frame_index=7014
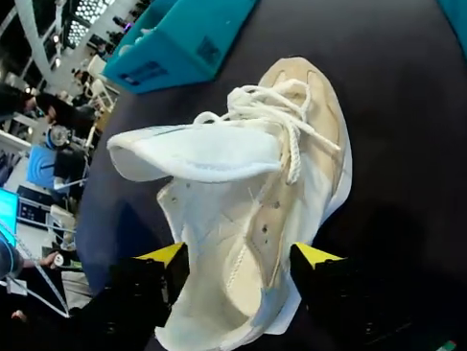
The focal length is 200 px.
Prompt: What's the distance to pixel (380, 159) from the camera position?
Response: About 0.156 metres

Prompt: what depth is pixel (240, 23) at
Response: About 0.327 metres

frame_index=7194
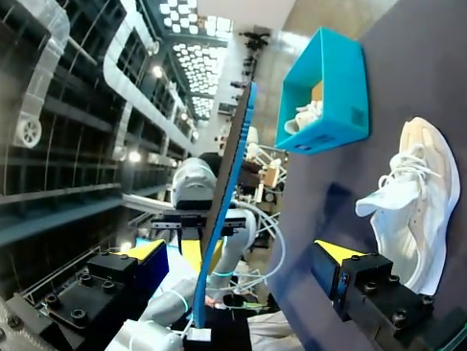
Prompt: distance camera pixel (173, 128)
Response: About 7.367 metres

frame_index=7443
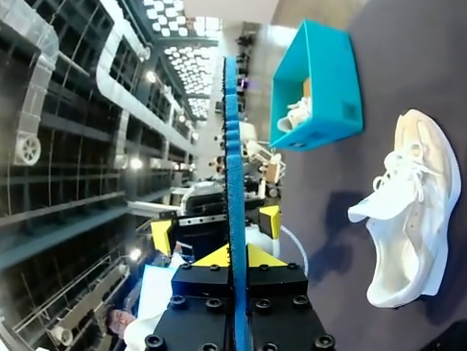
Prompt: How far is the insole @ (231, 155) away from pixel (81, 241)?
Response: About 5.723 metres

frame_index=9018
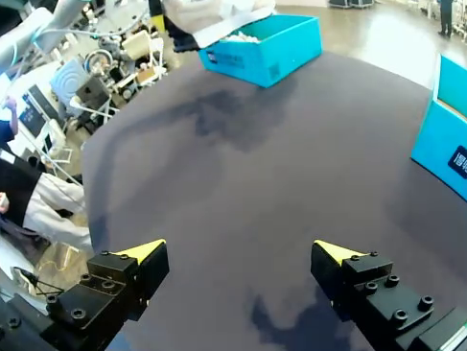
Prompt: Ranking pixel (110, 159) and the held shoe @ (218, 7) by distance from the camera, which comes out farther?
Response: Pixel (110, 159)

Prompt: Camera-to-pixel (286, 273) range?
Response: About 0.264 metres

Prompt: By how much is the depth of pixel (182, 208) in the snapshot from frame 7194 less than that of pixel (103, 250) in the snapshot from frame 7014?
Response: 0.143 metres

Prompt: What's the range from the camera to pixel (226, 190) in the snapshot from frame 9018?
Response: About 0.379 metres

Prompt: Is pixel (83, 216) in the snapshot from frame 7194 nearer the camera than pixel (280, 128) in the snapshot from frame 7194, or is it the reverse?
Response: Pixel (280, 128) in the snapshot from frame 7194

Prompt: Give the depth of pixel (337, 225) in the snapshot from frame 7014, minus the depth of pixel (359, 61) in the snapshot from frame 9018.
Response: -0.326 metres

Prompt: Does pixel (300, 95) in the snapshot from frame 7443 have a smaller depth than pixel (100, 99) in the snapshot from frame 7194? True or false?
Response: True

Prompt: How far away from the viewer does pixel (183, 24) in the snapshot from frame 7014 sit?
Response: About 0.241 metres

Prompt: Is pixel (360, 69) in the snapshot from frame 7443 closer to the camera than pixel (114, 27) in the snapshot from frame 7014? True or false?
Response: True

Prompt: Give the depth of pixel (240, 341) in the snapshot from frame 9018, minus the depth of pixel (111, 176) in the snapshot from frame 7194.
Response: -5.446 metres

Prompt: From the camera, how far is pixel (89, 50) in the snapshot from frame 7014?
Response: About 4.074 metres

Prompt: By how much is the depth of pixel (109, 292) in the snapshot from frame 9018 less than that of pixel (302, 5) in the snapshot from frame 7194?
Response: 3.075 metres

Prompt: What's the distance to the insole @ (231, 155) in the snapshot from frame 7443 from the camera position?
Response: About 0.072 metres

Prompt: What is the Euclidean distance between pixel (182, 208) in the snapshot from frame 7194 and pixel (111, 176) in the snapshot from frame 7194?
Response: About 6.611 metres

